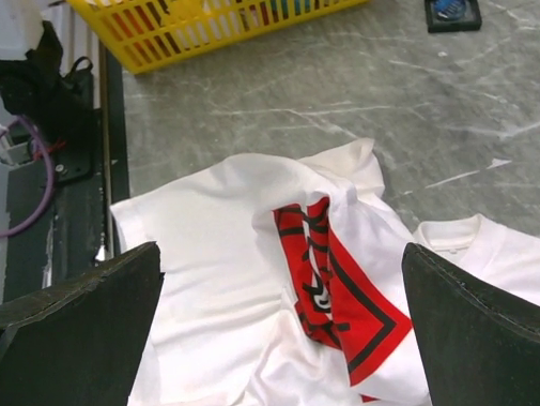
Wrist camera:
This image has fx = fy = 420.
Input: In three-dimensional space, how far apart are the brooch at (450, 9) and the garment at (234, 268), in cm?
Output: 45.1
Input: ok so the brooch at (450, 9) and the garment at (234, 268), which one is further away from the camera in this shot
Output: brooch
Input: Need to know if point (457, 145) is further from the camera than point (54, 347).
Output: yes
Input: Depth to point (135, 58), please. (Unit: cm)
Output: 59.4
Input: What's the extra depth of point (213, 249) beyond point (42, 355), in cm?
Output: 37.6
Input: I'd like the distance from the camera to point (201, 69). (Unit: cm)
Output: 60.7
Input: Give the 3D distance separating point (135, 58) and point (54, 347). (Unit: cm)
Output: 57.4
